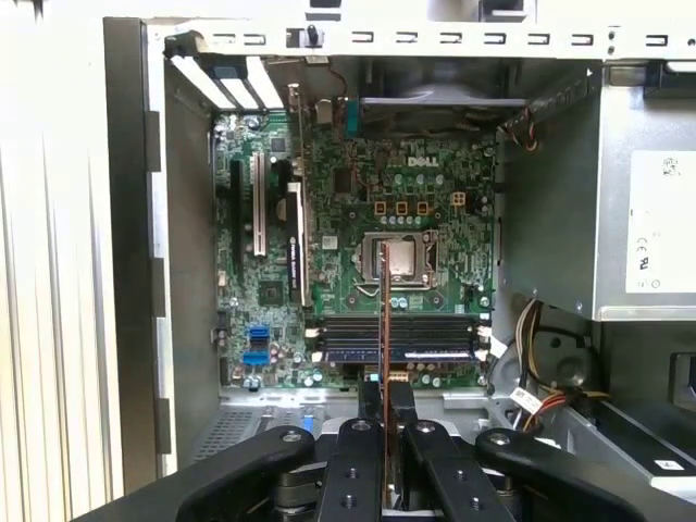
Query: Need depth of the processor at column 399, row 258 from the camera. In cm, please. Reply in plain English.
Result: The estimated depth of the processor at column 399, row 258 from the camera is 37.5 cm.
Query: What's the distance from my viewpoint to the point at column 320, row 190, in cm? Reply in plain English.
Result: The distance from the camera to the point at column 320, row 190 is 37.5 cm.
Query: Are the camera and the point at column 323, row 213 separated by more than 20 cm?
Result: Yep.
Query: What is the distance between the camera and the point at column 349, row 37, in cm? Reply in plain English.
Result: Along the camera's viewing axis, the point at column 349, row 37 is 21.2 cm out.
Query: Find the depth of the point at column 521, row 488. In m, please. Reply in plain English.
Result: The depth of the point at column 521, row 488 is 0.098 m.
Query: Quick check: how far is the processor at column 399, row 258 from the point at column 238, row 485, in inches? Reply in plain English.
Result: The segment joining the processor at column 399, row 258 and the point at column 238, row 485 has a length of 11.7 in.
